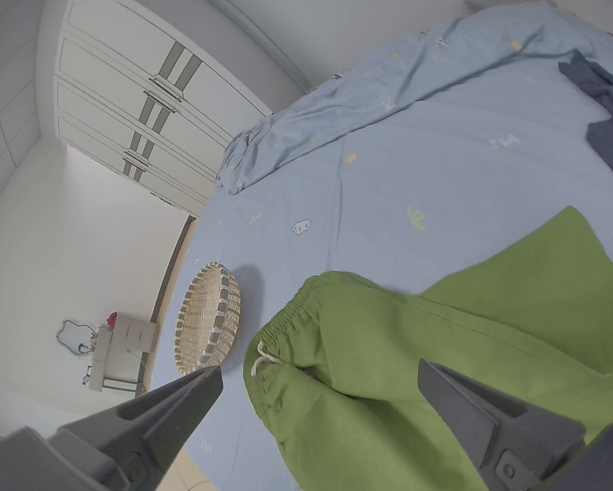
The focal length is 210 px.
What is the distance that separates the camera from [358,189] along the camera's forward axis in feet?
1.313

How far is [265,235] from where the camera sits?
0.548 m

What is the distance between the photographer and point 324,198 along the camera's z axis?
0.458 metres

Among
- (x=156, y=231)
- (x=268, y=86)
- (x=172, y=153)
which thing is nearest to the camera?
(x=268, y=86)

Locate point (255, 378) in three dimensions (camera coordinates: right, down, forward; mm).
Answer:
(-71, 180, 255)

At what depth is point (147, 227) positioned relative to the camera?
2.586 m

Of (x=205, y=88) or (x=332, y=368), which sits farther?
(x=205, y=88)

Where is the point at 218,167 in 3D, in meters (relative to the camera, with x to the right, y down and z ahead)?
(-0.665, -0.600, 1.511)

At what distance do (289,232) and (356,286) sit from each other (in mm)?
259

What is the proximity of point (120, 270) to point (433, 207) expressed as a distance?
3312 millimetres

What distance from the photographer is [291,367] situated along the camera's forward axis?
9.96 inches

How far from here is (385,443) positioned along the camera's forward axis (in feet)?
0.490

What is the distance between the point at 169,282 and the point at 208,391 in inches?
133.13

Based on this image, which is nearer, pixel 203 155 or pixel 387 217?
pixel 387 217

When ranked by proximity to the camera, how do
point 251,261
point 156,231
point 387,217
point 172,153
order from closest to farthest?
point 387,217, point 251,261, point 172,153, point 156,231

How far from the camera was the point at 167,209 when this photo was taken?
2.786 metres

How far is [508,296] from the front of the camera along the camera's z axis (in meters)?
0.165

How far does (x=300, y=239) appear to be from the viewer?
0.446 metres

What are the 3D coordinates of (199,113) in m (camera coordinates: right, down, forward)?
(-0.640, -0.798, 1.091)

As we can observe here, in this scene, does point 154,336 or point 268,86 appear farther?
point 154,336

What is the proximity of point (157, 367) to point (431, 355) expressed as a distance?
101.8 centimetres

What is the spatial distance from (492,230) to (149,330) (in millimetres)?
3273

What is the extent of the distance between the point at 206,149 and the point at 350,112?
3.972 feet
